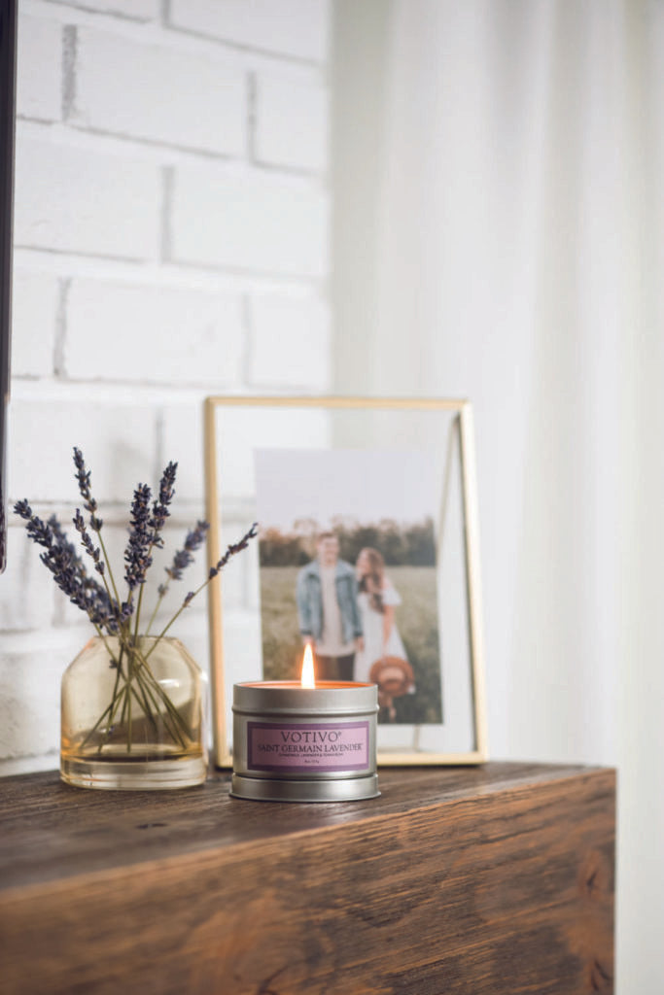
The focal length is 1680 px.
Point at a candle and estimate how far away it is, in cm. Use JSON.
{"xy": [304, 739], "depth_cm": 78.9}
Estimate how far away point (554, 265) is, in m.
1.009
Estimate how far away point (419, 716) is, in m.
0.901
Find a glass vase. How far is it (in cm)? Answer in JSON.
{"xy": [133, 715], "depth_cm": 83.0}
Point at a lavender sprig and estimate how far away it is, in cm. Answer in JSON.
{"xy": [210, 576], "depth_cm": 84.7}
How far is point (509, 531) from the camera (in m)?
1.007
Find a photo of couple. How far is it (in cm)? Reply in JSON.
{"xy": [351, 575], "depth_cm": 90.4}
